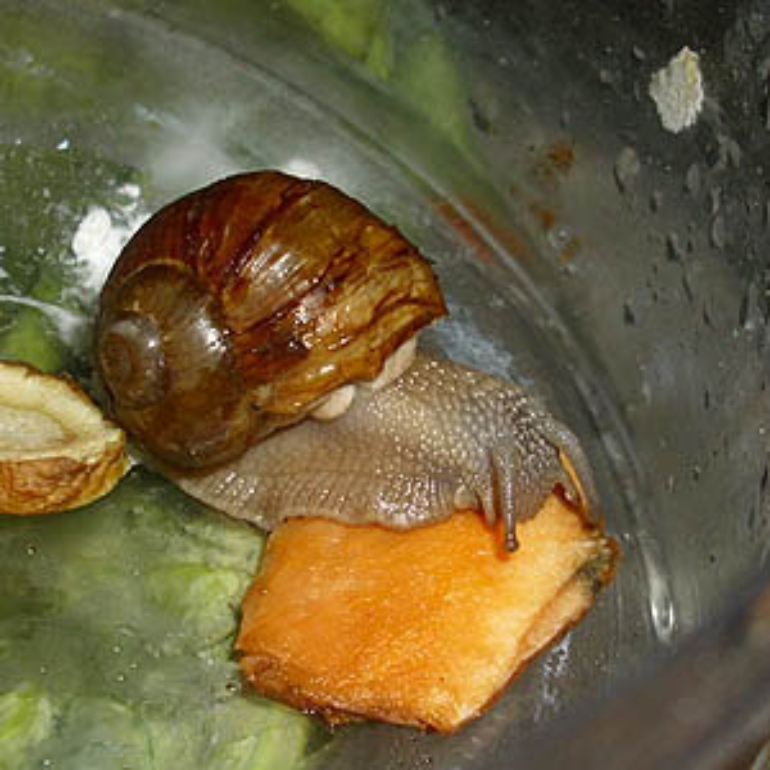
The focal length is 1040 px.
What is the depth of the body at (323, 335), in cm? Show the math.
Edges: (114, 419), (560, 422)
Actual span ≈ 6.1 cm
Span in the image = √((560 − 114)² + (422 − 419)²) = 446 px
Depth = focal length × actual span ÷ span in the image = 1040 × 6.1 ÷ 446 = 14.2 cm
